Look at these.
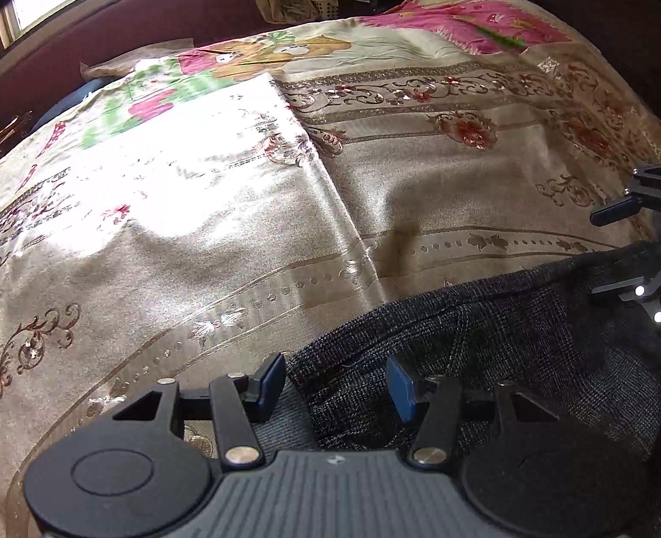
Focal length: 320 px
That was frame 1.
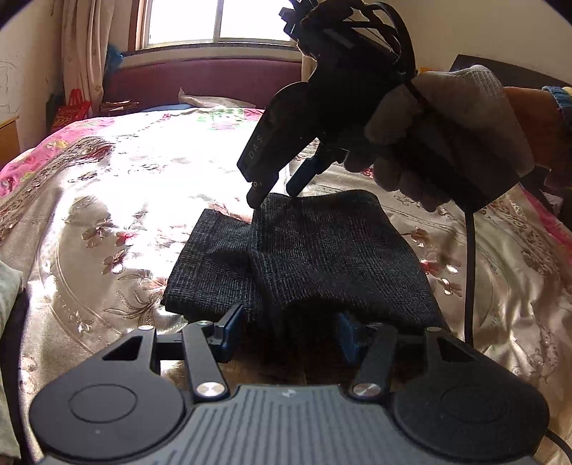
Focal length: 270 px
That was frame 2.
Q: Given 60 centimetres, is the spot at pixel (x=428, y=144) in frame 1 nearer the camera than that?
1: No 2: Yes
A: 2
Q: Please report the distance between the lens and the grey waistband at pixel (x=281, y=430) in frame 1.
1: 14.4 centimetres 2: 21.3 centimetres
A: 1
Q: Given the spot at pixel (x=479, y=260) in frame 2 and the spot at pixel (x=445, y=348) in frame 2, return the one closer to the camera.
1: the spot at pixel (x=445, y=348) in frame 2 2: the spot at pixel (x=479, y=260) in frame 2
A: 1
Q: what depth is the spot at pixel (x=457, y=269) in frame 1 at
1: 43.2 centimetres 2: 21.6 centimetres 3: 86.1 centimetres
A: 2
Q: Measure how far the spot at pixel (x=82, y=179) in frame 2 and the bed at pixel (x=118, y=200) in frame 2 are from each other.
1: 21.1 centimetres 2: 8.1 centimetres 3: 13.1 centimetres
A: 3
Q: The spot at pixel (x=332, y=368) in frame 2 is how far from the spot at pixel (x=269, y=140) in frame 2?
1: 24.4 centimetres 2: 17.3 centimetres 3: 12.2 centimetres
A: 2
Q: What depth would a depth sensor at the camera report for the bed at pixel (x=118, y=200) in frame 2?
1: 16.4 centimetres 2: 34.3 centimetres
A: 2
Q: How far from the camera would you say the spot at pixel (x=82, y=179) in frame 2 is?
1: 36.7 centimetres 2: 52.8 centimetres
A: 1
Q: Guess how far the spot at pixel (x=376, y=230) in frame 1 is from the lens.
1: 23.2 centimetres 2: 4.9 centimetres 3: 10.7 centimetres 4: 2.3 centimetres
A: 1
